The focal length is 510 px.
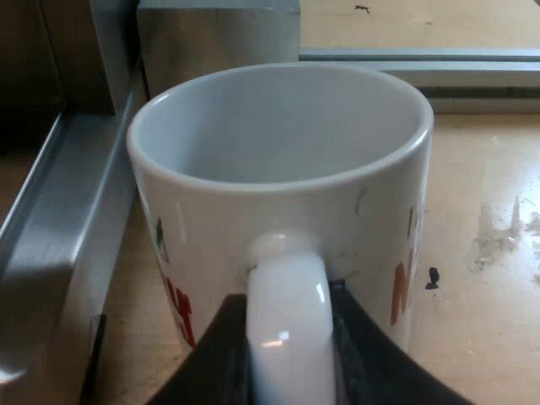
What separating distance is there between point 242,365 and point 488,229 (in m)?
0.200

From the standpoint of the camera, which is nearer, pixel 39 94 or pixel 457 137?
pixel 39 94

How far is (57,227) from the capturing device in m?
0.172

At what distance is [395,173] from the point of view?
0.117m

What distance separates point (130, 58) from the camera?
0.244m

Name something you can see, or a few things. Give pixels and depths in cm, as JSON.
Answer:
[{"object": "metal block", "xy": [219, 34], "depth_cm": 24.8}, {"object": "mug", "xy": [278, 169], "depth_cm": 19.1}]

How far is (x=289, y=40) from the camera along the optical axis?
0.252 metres

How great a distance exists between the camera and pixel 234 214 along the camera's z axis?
0.359 ft

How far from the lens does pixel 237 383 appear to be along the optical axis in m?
0.080

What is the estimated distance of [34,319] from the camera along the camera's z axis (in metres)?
0.147

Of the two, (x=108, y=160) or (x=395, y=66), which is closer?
(x=108, y=160)

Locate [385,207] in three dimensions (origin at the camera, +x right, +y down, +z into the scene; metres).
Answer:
(0.025, -0.001, 0.120)

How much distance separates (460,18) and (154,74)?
0.292 m

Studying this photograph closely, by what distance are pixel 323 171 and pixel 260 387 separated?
11.1cm

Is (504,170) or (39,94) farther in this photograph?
(504,170)

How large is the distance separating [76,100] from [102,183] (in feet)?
0.161

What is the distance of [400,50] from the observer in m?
0.323

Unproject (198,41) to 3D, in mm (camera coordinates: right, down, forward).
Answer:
(-38, -82, 250)
